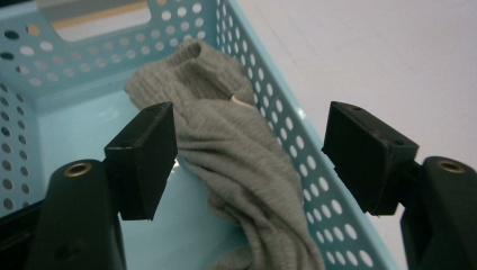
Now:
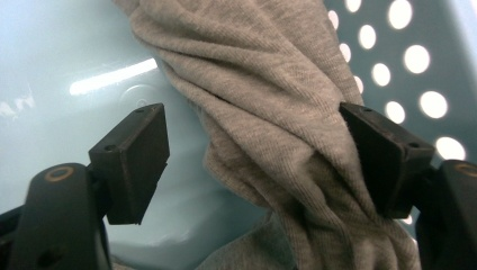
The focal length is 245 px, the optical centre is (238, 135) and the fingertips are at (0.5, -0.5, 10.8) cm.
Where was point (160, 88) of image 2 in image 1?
[180, 178]
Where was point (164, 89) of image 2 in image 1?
[183, 178]
